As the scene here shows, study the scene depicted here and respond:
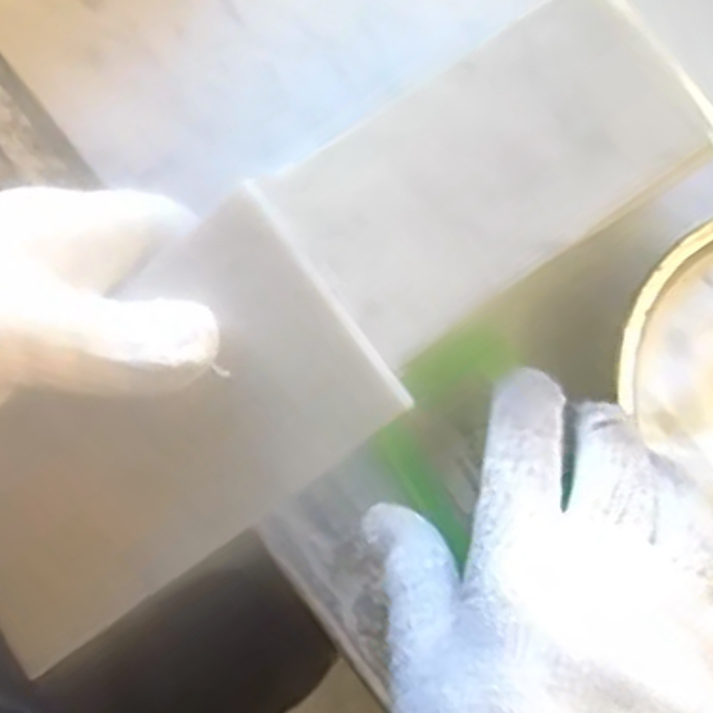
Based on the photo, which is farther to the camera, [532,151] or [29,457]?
[532,151]

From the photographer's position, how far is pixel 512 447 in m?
0.366

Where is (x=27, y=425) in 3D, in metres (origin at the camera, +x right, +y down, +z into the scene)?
(-0.096, 0.020, 0.307)

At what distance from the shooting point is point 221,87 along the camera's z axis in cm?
44.8

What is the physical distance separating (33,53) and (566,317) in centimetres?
24.4

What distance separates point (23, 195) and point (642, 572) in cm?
21.5

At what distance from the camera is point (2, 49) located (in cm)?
43.3

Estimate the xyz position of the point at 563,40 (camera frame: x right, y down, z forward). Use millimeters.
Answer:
(76, -117, 401)

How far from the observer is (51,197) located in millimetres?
303

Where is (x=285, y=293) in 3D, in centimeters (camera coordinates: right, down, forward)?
(-1.9, -1.7, 29.3)

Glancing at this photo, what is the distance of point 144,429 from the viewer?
30.5cm

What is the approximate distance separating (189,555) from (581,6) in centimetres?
24.6

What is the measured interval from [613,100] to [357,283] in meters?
0.117

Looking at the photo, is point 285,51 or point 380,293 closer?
point 380,293

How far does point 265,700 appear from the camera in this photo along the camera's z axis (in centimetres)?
50.9

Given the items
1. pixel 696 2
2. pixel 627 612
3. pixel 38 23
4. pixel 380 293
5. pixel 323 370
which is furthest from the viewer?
pixel 696 2

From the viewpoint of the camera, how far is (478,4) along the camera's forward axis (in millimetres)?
468

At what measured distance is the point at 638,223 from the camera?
0.435 meters

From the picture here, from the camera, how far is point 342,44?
0.457 metres

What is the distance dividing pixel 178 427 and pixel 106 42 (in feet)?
0.707

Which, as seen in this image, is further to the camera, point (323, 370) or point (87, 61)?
point (87, 61)

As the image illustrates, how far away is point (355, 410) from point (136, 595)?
0.092 meters

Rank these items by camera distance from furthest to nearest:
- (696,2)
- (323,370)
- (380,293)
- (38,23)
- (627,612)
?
(696,2) → (38,23) → (380,293) → (627,612) → (323,370)
